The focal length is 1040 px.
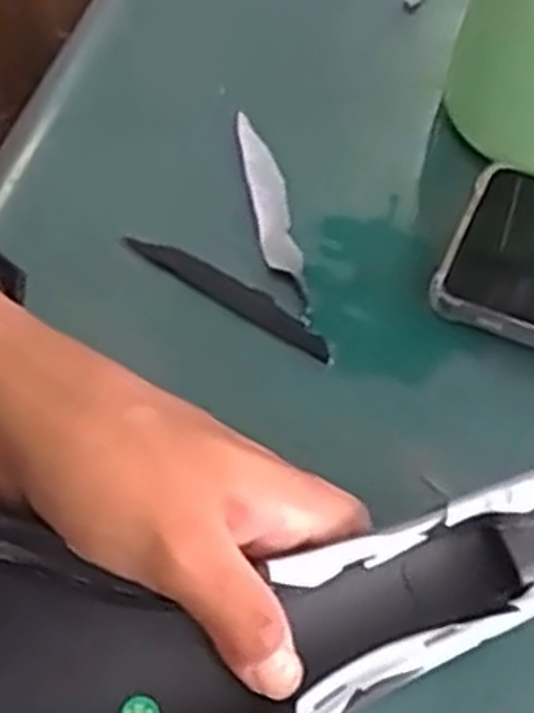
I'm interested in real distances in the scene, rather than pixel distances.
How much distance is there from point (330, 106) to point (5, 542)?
0.892ft

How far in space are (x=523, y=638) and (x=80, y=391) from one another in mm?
174

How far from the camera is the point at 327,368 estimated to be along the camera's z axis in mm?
388

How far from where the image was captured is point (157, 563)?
0.845 feet

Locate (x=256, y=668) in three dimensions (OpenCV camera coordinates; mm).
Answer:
(-3, 84, 272)

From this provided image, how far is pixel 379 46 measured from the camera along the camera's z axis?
0.495 meters

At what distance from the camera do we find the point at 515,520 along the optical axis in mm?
308

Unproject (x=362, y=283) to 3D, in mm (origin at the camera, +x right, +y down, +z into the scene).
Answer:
(37, -28, 415)

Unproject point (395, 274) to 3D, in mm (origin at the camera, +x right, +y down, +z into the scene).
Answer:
(51, -32, 418)

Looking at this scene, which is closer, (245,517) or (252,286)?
(245,517)

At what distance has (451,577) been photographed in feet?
1.008

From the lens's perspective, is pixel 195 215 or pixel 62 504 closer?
pixel 62 504

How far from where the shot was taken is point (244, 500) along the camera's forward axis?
275mm

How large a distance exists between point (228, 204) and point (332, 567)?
18.6 centimetres

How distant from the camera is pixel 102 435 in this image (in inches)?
10.06

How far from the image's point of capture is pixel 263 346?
394mm

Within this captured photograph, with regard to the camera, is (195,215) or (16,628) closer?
(16,628)

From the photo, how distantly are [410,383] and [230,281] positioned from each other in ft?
0.263

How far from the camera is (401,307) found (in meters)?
0.410

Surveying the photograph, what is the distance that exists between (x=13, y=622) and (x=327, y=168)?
24.5cm

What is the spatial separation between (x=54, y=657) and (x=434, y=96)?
0.999 feet
